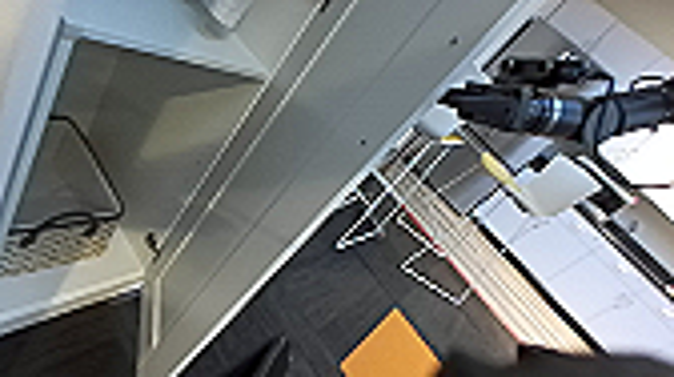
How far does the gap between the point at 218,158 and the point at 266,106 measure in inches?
7.57

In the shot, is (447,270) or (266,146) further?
(447,270)

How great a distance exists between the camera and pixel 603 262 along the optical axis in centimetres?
281.1

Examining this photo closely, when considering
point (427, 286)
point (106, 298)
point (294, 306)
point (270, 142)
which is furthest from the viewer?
point (427, 286)

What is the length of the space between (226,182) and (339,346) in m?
0.96

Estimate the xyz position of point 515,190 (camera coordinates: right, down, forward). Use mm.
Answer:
(1046, -44, 2055)

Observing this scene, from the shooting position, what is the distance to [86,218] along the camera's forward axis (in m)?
0.95

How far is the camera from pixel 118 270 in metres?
1.03

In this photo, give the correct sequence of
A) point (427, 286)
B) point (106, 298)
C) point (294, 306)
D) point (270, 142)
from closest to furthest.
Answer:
point (270, 142)
point (106, 298)
point (294, 306)
point (427, 286)

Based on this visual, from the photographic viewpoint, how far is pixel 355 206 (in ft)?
8.04

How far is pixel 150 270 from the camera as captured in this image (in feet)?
3.48

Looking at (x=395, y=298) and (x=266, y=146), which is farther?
(x=395, y=298)

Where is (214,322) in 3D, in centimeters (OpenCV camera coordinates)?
(-26.2, 27.8, 80.0)

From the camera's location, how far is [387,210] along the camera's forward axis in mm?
2658

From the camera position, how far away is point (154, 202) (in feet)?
3.29

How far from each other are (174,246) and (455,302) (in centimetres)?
195.7

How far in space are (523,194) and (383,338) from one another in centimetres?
113.1

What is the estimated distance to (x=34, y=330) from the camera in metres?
0.88

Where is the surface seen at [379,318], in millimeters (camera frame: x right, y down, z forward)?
(231, 599, 1786)

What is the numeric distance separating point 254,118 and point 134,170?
471 millimetres

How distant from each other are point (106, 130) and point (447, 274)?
7.512 ft

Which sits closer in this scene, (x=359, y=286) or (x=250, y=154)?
(x=250, y=154)

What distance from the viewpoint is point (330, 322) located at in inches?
61.61
